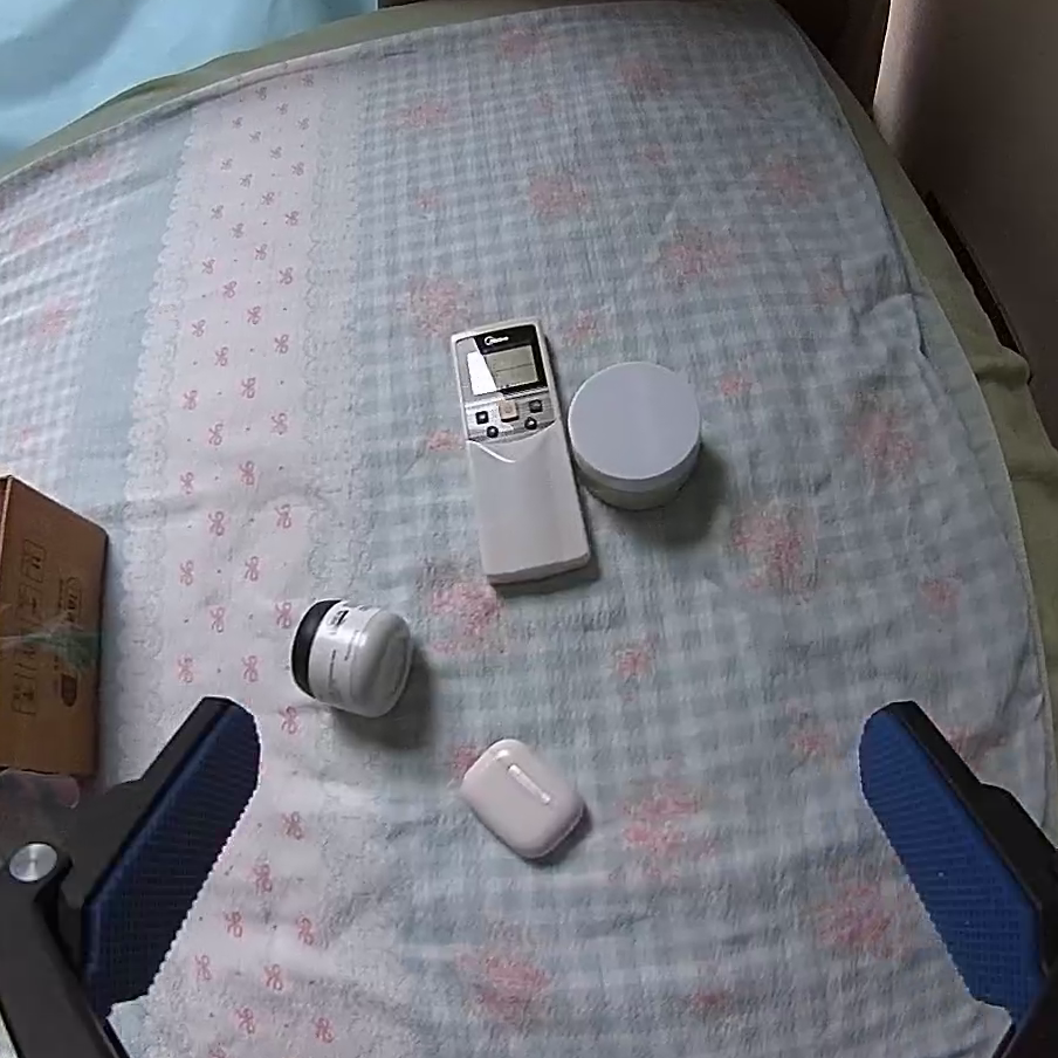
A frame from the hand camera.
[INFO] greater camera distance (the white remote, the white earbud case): The white remote
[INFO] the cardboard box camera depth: 354 mm
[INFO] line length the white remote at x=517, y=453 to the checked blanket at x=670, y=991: 293 mm
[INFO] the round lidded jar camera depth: 361 mm
